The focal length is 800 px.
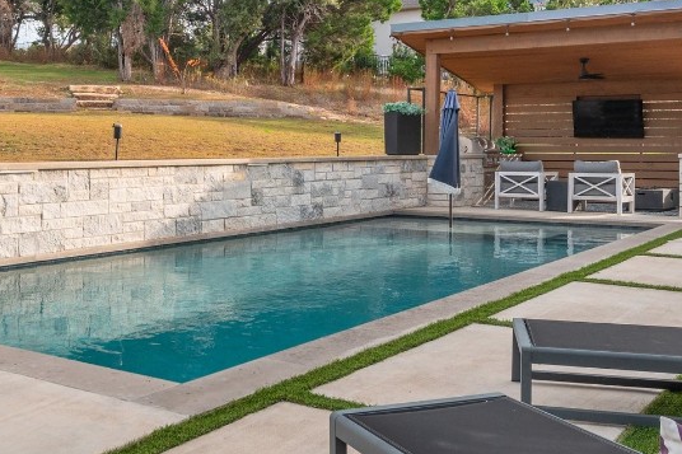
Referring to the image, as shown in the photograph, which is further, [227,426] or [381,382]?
[381,382]

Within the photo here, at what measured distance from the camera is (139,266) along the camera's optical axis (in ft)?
25.5

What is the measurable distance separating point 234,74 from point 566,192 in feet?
56.2

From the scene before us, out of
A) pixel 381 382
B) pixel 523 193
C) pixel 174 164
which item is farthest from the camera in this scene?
pixel 523 193

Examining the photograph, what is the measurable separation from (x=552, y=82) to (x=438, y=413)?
48.6 ft

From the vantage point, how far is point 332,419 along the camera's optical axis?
2465mm

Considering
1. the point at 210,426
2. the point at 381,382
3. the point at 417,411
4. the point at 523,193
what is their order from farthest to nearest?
the point at 523,193
the point at 381,382
the point at 210,426
the point at 417,411

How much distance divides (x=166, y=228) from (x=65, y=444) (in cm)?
638

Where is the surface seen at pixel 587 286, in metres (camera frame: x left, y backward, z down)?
(-1.76, -6.36, 0.41)

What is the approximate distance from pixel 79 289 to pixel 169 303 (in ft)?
2.99

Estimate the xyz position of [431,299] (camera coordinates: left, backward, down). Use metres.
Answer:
(-0.70, -6.80, 0.56)

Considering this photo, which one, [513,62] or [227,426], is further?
[513,62]

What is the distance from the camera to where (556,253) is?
9.45 meters

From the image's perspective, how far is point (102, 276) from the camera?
7.17 m

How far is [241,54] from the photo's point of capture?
31.1 meters

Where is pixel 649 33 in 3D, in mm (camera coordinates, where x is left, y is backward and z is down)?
(-4481, -12530, -2893)

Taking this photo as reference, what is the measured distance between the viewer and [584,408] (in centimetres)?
358

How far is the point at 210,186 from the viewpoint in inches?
380

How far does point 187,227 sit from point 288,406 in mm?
6200

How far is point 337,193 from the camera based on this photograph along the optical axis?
38.8 feet

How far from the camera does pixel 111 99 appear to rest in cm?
1895

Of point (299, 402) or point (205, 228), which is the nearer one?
point (299, 402)

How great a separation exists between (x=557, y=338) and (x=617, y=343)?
0.73 ft
